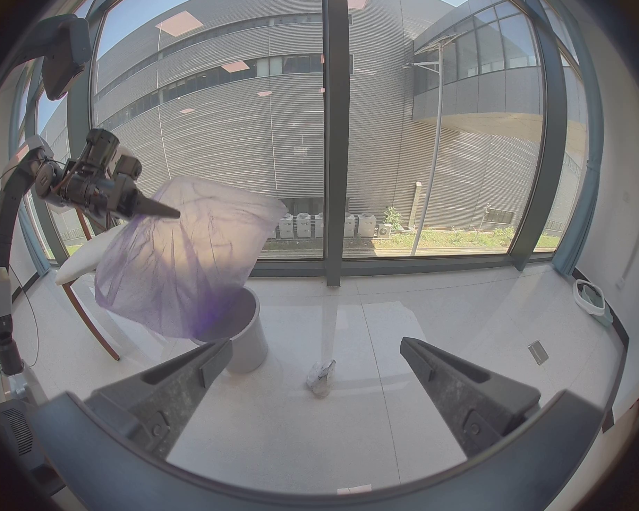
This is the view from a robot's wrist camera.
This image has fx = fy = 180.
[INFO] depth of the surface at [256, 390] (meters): 0.472
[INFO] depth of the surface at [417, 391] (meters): 0.454
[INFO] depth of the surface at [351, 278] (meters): 0.928
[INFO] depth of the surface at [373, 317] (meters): 0.722
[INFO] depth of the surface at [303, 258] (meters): 0.984
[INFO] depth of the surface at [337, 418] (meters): 0.409
